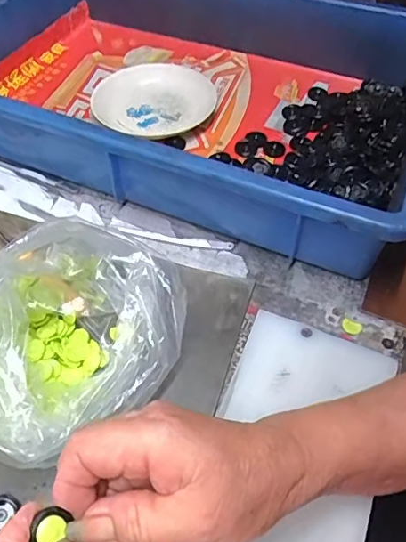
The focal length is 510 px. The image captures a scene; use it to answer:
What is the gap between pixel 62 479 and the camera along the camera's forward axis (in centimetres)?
22.0

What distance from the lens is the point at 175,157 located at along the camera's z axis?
1.129 ft

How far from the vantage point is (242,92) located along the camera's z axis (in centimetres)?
50.9

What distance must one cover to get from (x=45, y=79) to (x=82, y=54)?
0.055m

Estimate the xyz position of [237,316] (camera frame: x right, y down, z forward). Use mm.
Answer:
(23, 31, 357)

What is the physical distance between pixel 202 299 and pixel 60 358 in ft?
0.346

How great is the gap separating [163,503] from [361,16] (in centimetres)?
46.3

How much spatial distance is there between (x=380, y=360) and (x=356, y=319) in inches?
1.42

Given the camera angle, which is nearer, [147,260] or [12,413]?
[12,413]

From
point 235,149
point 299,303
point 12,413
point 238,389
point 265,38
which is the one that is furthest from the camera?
point 265,38

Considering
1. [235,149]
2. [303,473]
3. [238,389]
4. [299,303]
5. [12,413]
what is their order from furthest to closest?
1. [235,149]
2. [299,303]
3. [238,389]
4. [12,413]
5. [303,473]

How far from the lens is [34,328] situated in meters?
0.331

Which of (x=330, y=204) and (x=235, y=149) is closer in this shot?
(x=330, y=204)

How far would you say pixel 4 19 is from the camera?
0.478 meters

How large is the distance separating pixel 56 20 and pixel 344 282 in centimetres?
41.7

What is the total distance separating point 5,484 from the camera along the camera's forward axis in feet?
0.949

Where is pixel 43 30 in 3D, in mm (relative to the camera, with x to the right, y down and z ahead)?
(-170, -256, 532)

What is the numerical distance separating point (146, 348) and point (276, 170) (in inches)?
8.21

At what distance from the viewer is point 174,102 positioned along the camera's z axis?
494mm

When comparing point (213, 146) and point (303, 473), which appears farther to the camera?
point (213, 146)

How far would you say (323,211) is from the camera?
0.321m

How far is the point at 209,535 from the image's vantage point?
0.212 meters

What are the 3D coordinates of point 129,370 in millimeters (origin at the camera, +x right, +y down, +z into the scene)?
(-43, 59, 303)
